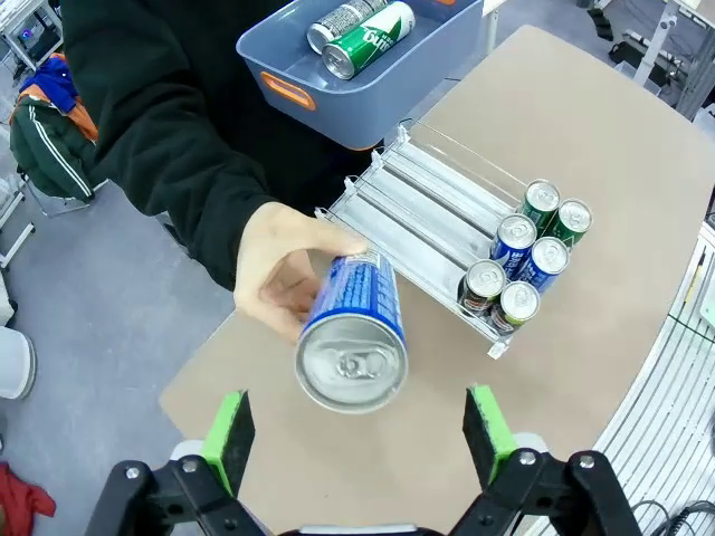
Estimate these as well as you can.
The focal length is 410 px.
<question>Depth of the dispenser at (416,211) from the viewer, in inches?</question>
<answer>~26.8 in.</answer>
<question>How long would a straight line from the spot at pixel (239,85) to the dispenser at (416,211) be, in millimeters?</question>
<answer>~355 mm.</answer>
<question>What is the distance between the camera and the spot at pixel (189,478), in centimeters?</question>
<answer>~8.8 cm.</answer>
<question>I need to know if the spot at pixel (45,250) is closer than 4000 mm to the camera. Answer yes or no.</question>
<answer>Yes.</answer>
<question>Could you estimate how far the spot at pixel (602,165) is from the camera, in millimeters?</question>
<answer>~666 mm.</answer>
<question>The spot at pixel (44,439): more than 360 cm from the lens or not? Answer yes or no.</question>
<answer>No.</answer>
